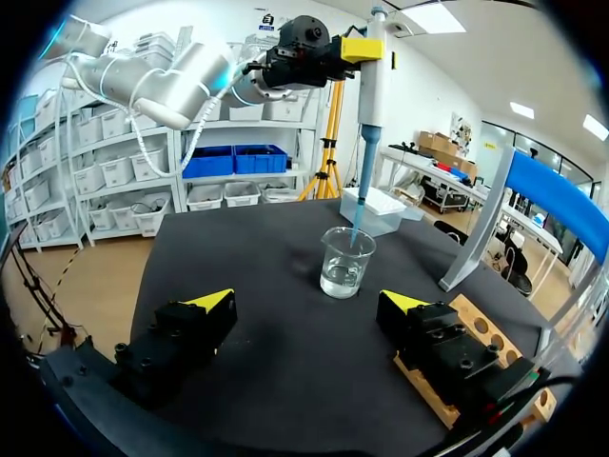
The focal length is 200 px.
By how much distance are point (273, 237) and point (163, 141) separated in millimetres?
1848

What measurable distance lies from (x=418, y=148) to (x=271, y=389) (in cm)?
367.0

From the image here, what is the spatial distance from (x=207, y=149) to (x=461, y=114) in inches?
193.98

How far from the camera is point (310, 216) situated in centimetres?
47.1

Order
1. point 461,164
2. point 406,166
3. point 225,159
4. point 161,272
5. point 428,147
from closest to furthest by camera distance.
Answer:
point 161,272 → point 225,159 → point 406,166 → point 461,164 → point 428,147

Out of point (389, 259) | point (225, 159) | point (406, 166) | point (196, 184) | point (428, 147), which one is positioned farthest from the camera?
point (428, 147)

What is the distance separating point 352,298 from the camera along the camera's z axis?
0.267m

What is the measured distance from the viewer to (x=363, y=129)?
0.186 m

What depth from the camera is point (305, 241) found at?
1.248 ft

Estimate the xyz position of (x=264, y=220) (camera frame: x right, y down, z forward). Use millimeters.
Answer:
(-97, -5, 431)

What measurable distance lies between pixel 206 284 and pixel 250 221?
7.62 inches

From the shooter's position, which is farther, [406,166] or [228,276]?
[406,166]

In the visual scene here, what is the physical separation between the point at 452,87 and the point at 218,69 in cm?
460.7

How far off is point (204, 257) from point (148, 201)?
5.532 ft

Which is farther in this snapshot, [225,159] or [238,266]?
[225,159]

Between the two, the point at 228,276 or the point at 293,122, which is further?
the point at 293,122

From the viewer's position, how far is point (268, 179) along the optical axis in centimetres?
209.4

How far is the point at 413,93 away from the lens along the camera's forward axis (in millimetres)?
2364

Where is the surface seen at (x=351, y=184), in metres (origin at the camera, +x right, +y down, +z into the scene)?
(0.564, -0.504, 2.558)

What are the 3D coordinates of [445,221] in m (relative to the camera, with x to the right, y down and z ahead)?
(2.063, -0.020, 2.508)

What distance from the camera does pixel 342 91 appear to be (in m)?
1.623

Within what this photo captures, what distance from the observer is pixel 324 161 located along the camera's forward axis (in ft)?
5.263

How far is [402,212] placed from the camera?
0.430 m
